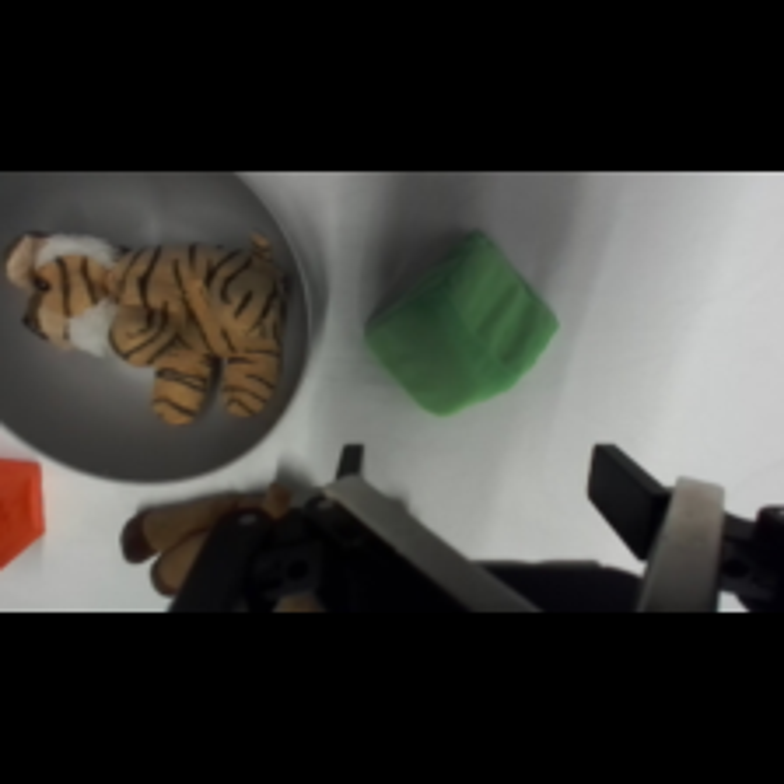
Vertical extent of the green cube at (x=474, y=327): 5 cm
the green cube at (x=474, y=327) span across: 9 cm
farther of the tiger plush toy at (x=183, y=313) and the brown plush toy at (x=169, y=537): the brown plush toy
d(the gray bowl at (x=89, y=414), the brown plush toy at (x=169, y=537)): 9 cm
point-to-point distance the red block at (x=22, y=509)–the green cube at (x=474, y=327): 30 cm
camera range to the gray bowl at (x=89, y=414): 24 cm
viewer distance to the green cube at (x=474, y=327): 22 cm
